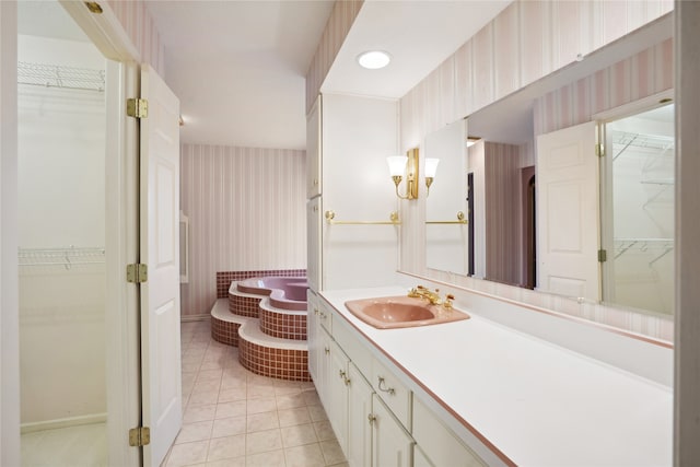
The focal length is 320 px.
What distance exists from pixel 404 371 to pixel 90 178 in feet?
7.48

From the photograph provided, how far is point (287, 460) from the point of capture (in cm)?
177

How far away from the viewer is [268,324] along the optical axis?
309 centimetres

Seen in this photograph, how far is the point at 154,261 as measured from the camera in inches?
64.6

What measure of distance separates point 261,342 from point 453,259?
6.33 feet

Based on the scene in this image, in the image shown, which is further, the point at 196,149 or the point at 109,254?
the point at 196,149

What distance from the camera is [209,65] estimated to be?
239 cm

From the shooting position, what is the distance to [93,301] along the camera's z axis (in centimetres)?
209

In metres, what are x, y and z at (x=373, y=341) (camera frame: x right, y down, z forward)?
(0.08, 0.38, 1.14)

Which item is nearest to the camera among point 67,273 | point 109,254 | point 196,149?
point 109,254

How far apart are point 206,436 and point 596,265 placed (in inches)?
87.6

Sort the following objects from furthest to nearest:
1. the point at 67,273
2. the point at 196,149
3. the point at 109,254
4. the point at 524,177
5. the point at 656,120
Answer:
the point at 196,149 → the point at 67,273 → the point at 109,254 → the point at 524,177 → the point at 656,120

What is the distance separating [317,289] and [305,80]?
1693 mm

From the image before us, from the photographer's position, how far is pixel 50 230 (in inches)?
79.6

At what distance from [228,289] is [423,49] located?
4.08 meters

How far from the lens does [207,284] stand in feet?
15.2

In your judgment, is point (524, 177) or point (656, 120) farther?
point (524, 177)

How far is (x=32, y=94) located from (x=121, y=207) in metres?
1.24

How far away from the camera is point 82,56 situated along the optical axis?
6.79 ft

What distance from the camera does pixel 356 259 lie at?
219 centimetres

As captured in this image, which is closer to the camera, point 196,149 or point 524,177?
point 524,177

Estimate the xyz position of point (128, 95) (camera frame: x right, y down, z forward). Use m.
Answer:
(-1.07, -0.66, 1.56)

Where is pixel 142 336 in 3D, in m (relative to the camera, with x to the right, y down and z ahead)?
(-1.01, 0.50, 1.58)
